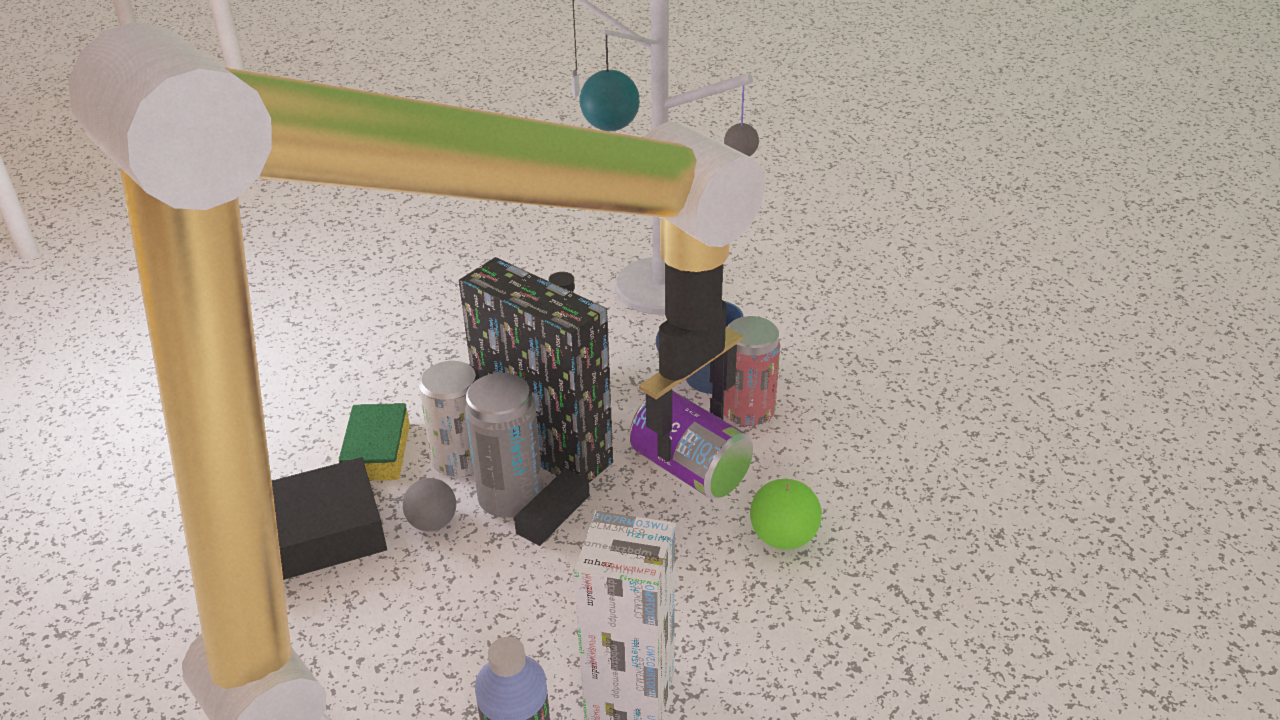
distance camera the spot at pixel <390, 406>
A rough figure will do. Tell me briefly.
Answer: About 134 cm.
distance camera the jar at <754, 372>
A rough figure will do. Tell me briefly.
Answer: About 130 cm.
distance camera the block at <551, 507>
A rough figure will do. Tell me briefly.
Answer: About 122 cm.
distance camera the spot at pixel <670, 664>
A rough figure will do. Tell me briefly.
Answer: About 104 cm.
